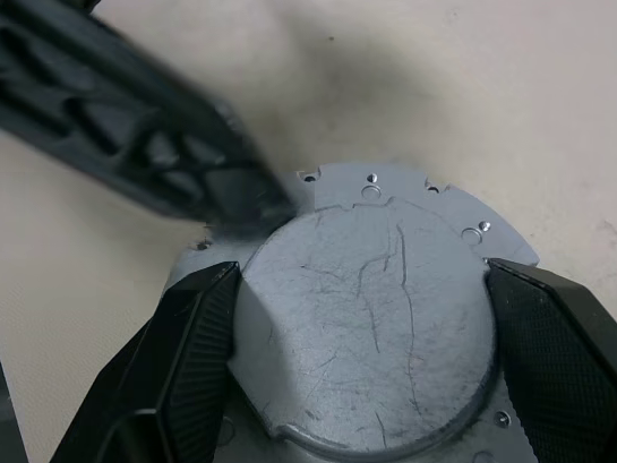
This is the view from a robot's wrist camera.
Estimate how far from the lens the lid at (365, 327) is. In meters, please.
0.089 meters
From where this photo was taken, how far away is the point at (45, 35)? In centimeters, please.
7.3 centimeters
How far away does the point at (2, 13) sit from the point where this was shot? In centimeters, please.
7.1 centimeters
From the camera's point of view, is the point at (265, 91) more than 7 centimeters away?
yes
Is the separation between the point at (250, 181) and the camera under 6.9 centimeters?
no
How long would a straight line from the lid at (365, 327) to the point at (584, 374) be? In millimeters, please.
38 millimeters
